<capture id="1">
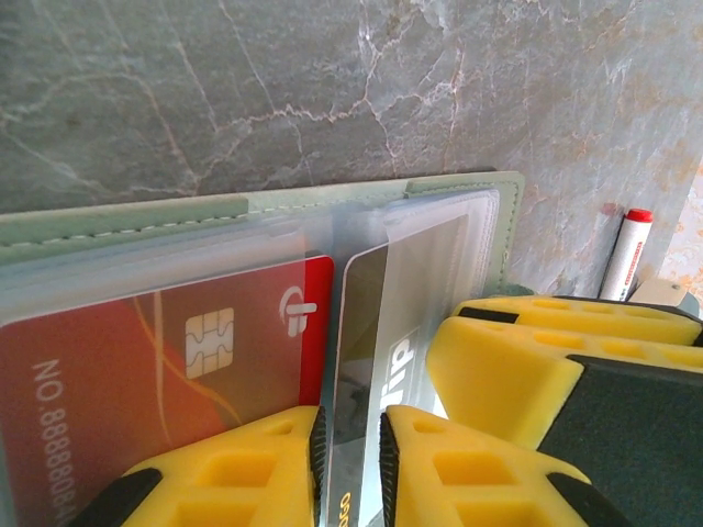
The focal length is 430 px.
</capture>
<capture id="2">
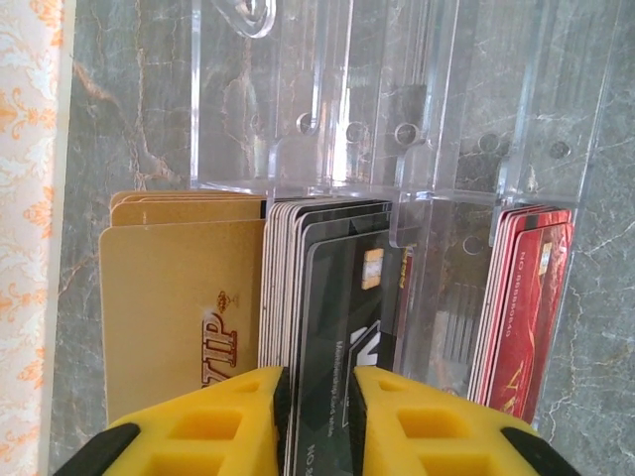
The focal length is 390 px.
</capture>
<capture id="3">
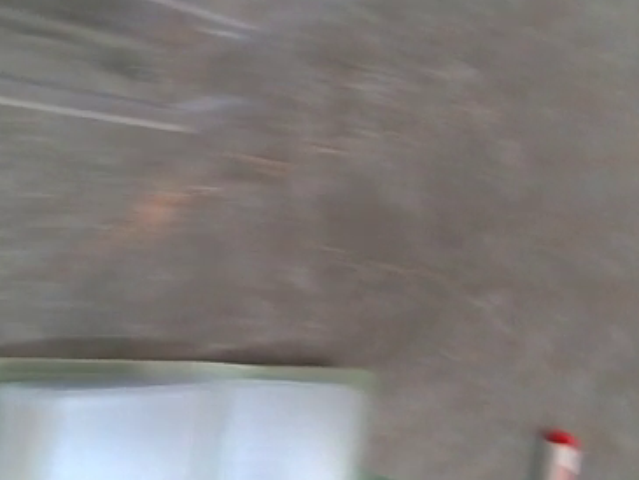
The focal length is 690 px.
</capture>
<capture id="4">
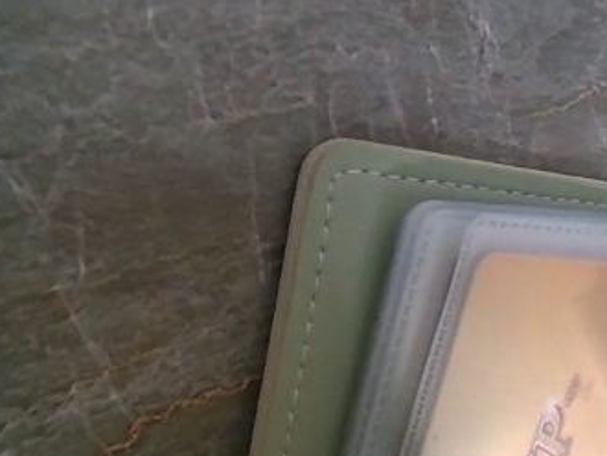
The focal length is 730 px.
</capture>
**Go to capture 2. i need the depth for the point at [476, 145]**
Around 15.7 centimeters.

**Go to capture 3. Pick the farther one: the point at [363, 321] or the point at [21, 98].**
The point at [363, 321].

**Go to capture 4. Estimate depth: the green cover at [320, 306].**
Around 9.2 centimeters.

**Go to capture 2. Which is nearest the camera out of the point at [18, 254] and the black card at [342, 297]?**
The black card at [342, 297].

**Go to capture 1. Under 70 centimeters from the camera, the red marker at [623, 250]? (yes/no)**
Yes.

